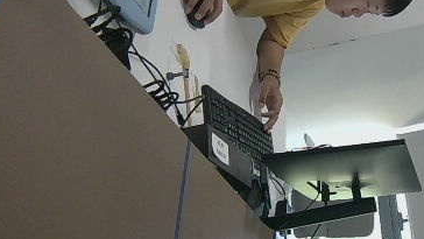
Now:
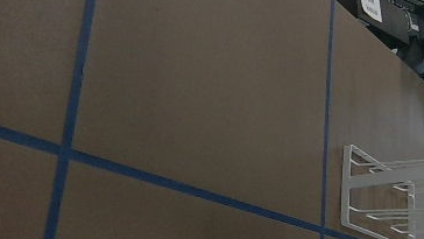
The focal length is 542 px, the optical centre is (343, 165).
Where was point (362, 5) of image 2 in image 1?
[213, 148]
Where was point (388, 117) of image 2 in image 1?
out of view
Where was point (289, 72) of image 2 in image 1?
[140, 211]
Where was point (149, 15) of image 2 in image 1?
[3, 143]
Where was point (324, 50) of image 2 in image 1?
[176, 190]
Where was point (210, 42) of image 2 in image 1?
[64, 176]
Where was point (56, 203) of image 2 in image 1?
out of view
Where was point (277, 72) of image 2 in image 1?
[129, 211]
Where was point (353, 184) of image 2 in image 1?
out of view
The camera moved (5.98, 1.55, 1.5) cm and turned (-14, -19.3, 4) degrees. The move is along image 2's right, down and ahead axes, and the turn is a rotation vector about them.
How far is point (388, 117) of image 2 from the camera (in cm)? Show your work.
Match in image 1: out of view, so can't triangulate
Estimated depth ~ 102.5 cm
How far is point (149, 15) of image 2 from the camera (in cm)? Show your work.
Match in image 1: (3, 143)
Lens distortion: small
Corrected for the turn = (3, 143) rotated by (14, 19.3, -4) degrees = (209, 33)
Shift in x = 209 - 149 = 60 px
Pixels from centre = 209 - 343 = -134 px
Depth = (focal length * move right - pixels from centre * move ahead) / shift = (542 * 5.98 - (-134) * 1.5) / 60 = (3241.16 - (-201)) / 60 = 3442.16 / 60 = 57.4 cm
